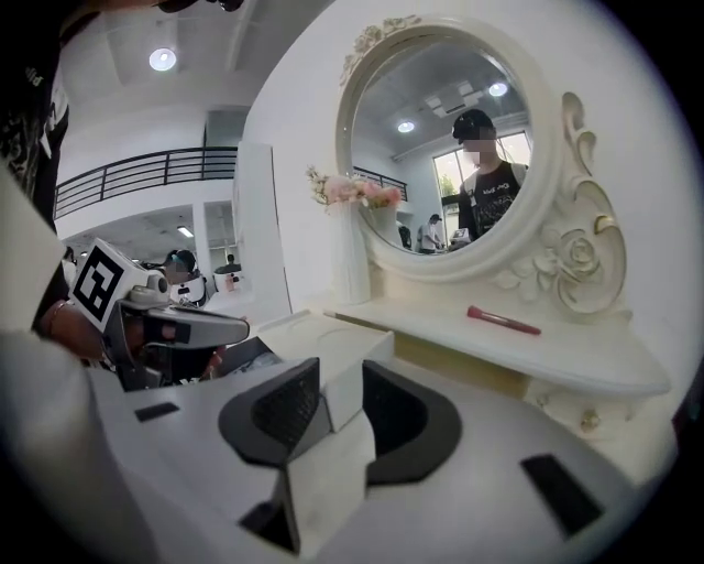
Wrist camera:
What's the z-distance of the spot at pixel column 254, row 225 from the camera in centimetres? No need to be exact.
That's 99 centimetres.
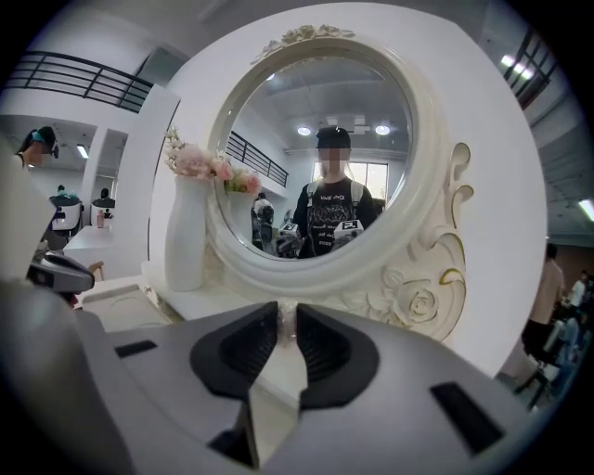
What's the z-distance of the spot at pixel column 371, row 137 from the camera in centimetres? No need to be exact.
That's 310 centimetres.
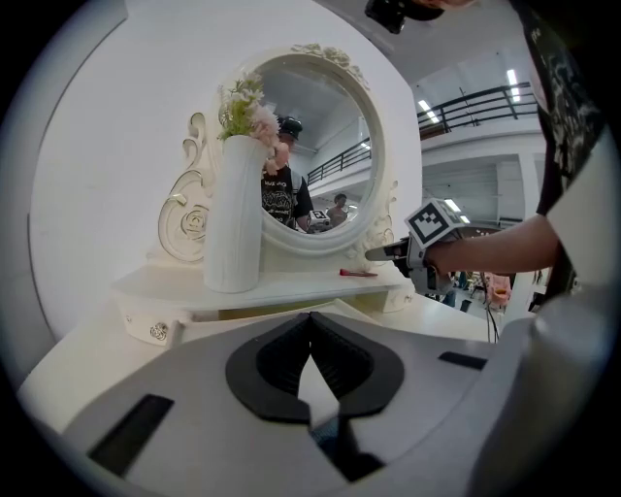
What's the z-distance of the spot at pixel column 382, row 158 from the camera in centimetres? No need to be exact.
That's 42 centimetres.
